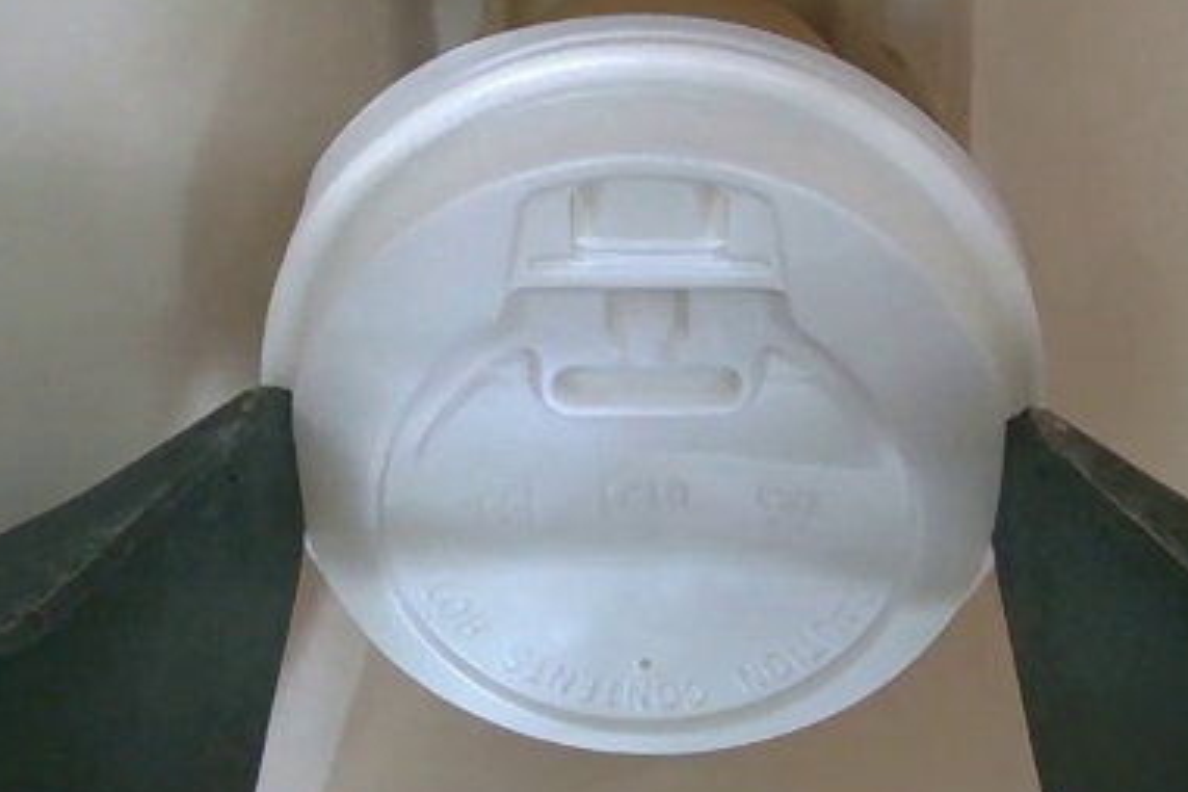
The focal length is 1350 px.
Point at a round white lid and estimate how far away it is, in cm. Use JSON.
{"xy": [650, 347], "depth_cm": 13.2}
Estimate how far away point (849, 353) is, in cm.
13.2
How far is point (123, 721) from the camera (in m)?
0.10
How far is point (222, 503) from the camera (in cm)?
11.5
